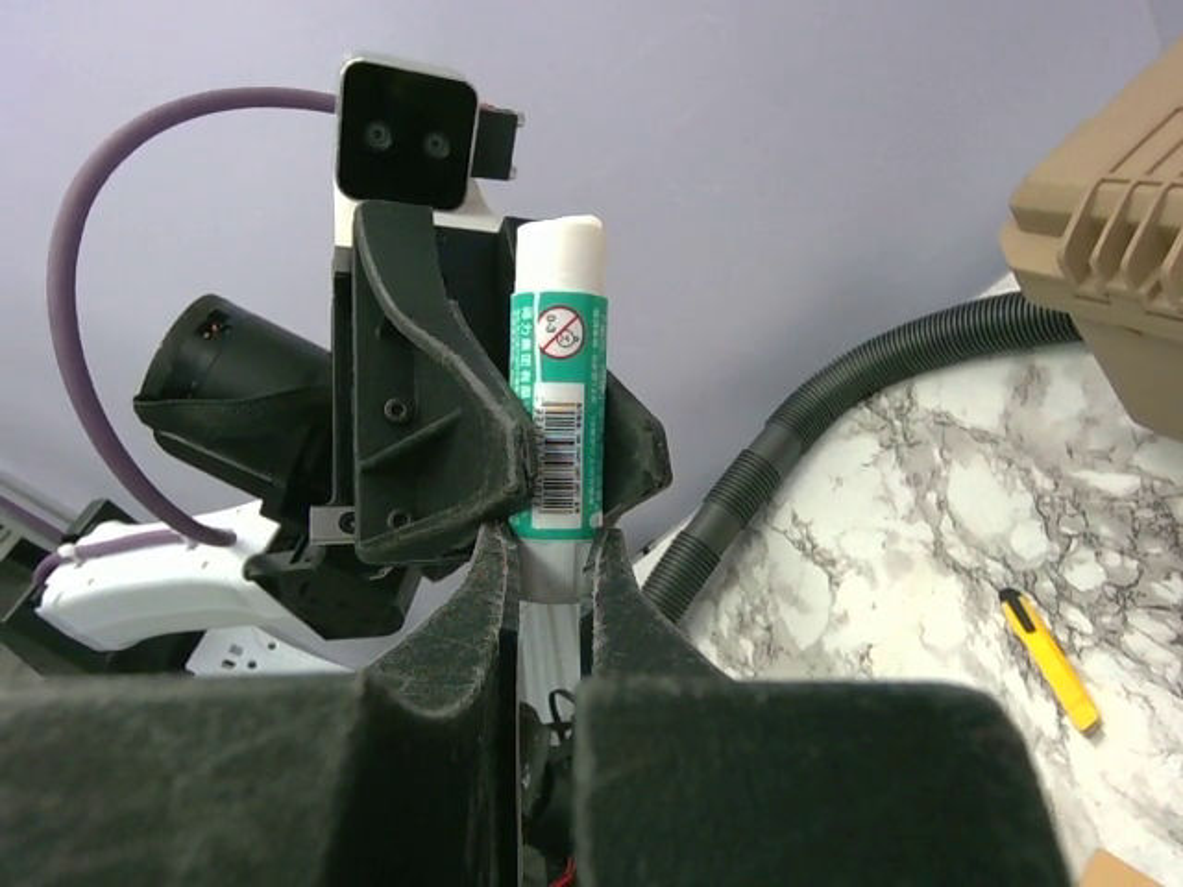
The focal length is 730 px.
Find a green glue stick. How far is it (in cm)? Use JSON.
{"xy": [557, 305], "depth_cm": 13.7}
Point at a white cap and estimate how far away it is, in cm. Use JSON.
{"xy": [561, 250], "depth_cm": 13.6}
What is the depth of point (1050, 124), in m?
0.657
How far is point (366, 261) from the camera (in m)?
0.182
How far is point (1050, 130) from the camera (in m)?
0.659
